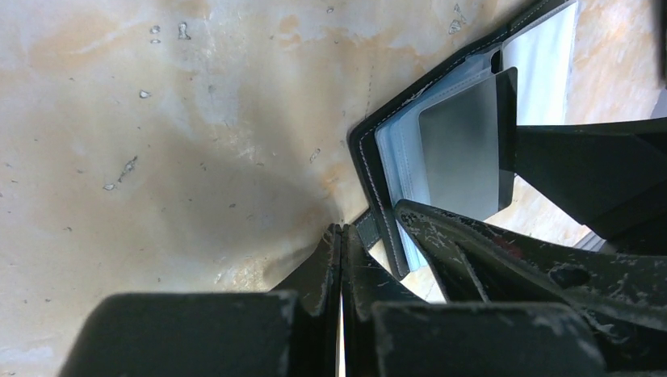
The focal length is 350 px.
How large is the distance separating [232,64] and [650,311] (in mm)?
118

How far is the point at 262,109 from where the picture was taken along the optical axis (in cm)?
11.1

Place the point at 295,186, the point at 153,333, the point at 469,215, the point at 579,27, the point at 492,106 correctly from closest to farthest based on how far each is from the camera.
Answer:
the point at 153,333
the point at 295,186
the point at 492,106
the point at 469,215
the point at 579,27

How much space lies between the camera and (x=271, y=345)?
0.031 meters

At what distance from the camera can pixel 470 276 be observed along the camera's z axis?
132 mm

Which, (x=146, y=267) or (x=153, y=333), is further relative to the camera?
(x=146, y=267)

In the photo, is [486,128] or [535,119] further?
[535,119]

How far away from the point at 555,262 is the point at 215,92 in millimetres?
109

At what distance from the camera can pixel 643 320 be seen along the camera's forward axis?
0.239 feet

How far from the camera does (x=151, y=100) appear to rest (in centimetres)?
9.1

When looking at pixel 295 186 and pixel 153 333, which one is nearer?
pixel 153 333

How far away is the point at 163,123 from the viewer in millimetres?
95

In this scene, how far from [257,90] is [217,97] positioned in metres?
0.012

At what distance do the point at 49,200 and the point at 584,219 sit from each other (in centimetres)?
21.4

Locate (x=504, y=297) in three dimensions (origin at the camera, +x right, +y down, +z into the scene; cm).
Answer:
(5.8, 3.7, 11.7)

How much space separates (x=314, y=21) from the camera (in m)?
0.110

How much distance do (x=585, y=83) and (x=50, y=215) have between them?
332 millimetres

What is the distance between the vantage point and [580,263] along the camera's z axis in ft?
0.307

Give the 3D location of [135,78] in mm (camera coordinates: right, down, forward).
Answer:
(-49, -27, 87)

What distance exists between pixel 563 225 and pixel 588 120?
13.2 centimetres

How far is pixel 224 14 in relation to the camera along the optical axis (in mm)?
94

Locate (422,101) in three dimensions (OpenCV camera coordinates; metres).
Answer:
(0.037, -0.037, 0.145)

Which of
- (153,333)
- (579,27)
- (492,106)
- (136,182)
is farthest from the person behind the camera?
(579,27)
